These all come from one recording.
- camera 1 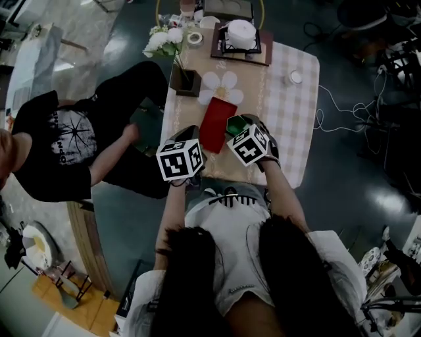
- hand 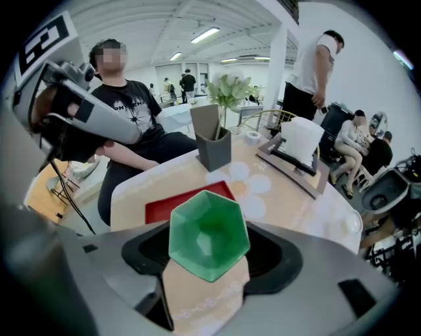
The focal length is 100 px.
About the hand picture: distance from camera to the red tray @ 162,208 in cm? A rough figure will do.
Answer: 20 cm
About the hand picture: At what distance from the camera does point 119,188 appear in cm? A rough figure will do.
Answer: 25 cm
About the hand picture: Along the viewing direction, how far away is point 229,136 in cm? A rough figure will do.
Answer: 25 cm
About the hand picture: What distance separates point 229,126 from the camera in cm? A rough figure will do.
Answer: 236 cm
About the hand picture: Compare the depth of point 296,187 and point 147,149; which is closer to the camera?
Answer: point 296,187
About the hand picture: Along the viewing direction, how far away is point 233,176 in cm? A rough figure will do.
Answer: 27 cm
